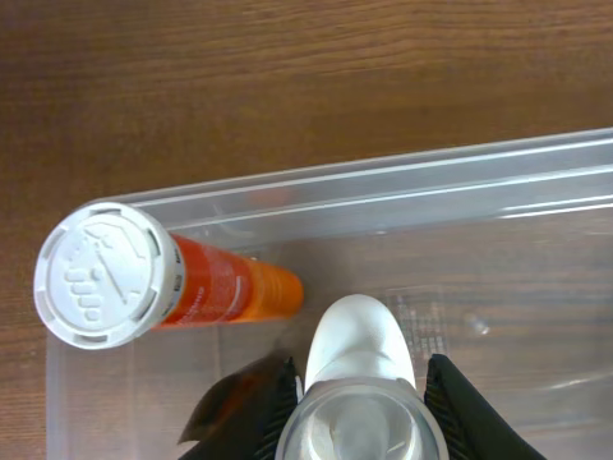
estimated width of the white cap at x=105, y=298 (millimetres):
35
